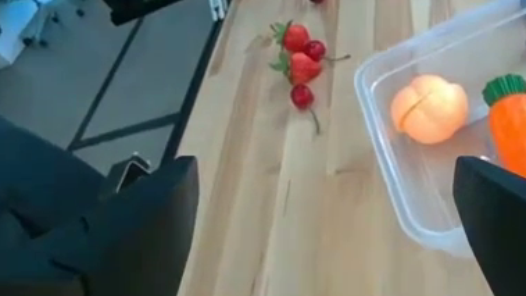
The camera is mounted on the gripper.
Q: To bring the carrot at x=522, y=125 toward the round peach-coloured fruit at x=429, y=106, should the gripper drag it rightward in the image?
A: no
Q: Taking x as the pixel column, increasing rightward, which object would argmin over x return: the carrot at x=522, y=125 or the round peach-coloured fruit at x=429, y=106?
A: the round peach-coloured fruit
